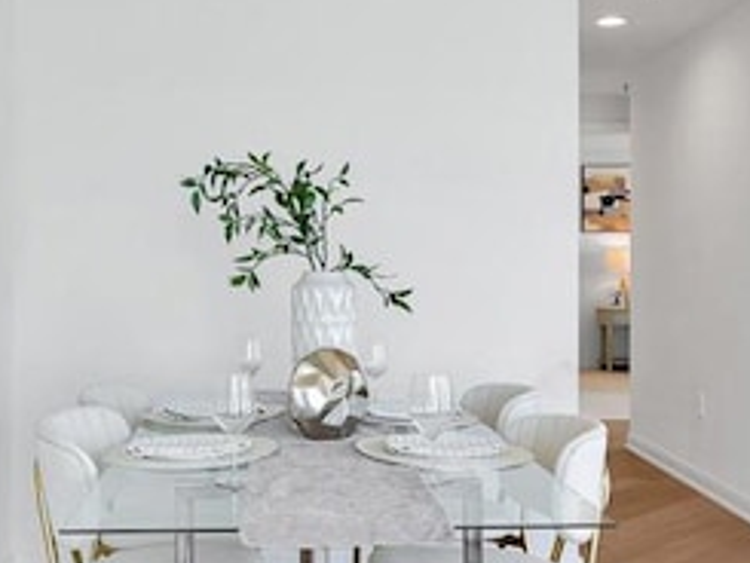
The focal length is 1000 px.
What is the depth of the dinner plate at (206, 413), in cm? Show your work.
Opposite edges: (146, 410), (277, 416)
True size ~ 35.3 cm
Size in pixels = sqrt((277 - 146)**2 + (416 - 410)**2) = 131 px
Distance from the camera = focal length * true size / size in pixels = 1000 * 35.3 / 131 = 269.5 cm
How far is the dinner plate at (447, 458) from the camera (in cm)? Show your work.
Opposite edges: (356, 449), (524, 461)
True size ~ 35.3 cm
Size in pixels = sqrt((524 - 356)**2 + (461 - 449)**2) = 168 px
Distance from the camera = focal length * true size / size in pixels = 1000 * 35.3 / 168 = 210.1 cm
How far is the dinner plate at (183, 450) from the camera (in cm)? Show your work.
Opposite edges: (112, 455), (275, 450)
True size ~ 34.6 cm
Size in pixels = sqrt((275 - 112)**2 + (455 - 450)**2) = 163 px
Distance from the camera = focal length * true size / size in pixels = 1000 * 34.6 / 163 = 212.3 cm
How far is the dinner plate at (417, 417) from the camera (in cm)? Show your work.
Opposite edges: (359, 422), (478, 422)
True size ~ 31.4 cm
Size in pixels = 478 - 359 = 119 px
Distance from the camera = focal length * true size / size in pixels = 1000 * 31.4 / 119 = 263.9 cm
